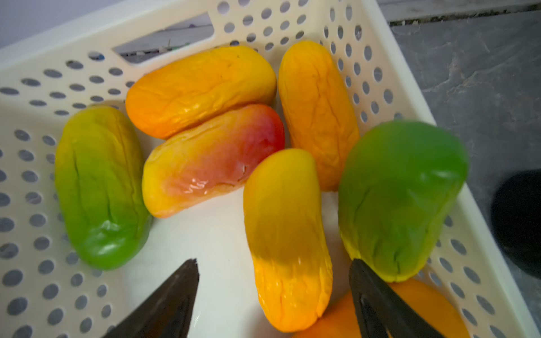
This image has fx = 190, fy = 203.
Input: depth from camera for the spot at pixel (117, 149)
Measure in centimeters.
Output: 14.5 centimeters
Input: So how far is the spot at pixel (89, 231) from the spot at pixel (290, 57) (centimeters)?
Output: 18.5 centimeters
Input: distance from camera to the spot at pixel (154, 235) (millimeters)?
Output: 173 millimeters
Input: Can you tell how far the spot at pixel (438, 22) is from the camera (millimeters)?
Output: 198 millimeters
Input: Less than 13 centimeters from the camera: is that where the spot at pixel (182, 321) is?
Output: Yes
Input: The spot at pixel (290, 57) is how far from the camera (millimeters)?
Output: 147 millimeters
